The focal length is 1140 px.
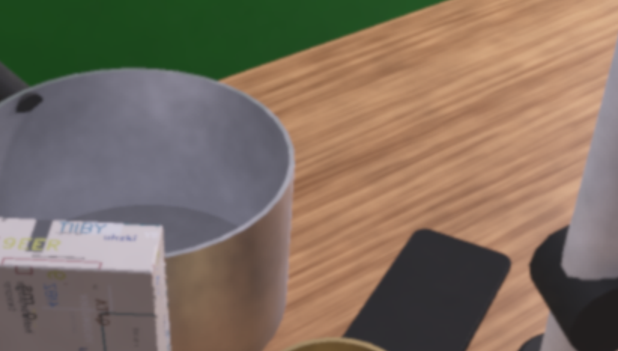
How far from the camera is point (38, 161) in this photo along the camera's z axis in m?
0.79

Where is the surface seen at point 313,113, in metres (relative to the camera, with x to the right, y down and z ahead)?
(0.004, -0.051, 0.964)

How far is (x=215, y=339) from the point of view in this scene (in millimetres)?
691

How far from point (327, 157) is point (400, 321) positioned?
0.663 ft

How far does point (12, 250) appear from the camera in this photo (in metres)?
0.53

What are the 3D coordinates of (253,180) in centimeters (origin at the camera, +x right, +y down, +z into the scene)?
(-3.8, 0.3, 79.7)

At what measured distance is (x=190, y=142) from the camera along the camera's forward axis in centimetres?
81.5

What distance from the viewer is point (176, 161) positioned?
0.83 m

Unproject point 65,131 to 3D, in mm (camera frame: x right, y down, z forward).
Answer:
(-163, -29, 796)

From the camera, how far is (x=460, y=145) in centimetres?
93.4

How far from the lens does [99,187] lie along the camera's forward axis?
0.83m

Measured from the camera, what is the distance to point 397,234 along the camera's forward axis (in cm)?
83.8

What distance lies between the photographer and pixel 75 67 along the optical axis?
1307 millimetres
